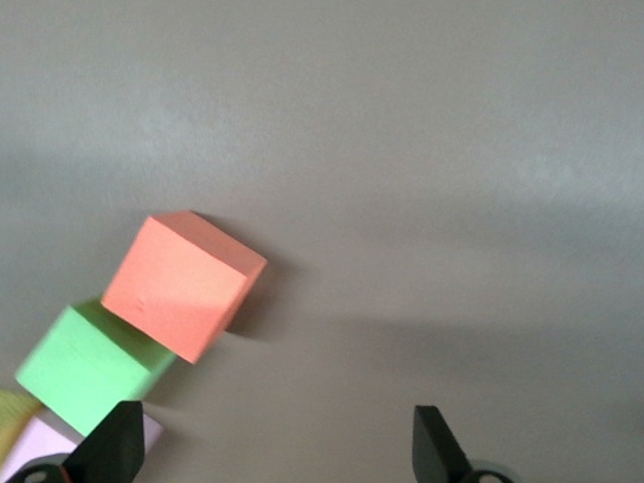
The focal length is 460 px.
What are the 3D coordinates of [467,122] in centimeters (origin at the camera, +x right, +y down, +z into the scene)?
(8.8, -7.2, 28.3)

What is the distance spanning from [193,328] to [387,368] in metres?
0.134

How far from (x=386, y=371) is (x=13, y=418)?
25.6 cm

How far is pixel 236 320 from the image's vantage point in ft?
1.012

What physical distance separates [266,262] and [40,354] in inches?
5.66

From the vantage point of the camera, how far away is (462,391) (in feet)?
1.003

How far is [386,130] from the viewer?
28.6cm

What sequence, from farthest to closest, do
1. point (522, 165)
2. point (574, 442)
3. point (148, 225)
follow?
point (574, 442) → point (522, 165) → point (148, 225)

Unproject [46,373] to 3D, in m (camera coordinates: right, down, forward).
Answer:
(-0.160, 0.077, 0.258)

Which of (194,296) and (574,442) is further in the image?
(574,442)

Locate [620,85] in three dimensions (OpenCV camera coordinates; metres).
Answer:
(0.175, -0.091, 0.275)

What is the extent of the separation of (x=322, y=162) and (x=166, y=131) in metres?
0.103

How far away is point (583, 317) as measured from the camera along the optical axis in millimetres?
295

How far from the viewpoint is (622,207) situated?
0.933 feet

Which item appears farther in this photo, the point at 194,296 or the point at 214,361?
the point at 214,361

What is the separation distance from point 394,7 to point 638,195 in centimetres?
18.6

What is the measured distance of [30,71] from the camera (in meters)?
0.293

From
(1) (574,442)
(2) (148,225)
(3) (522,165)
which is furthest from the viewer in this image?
(1) (574,442)

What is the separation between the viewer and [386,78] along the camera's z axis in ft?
0.925

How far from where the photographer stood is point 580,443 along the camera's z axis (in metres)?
0.306

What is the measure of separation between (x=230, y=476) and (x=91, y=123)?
0.862ft

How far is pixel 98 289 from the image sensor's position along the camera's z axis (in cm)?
31.1

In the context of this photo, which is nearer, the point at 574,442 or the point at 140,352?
the point at 140,352
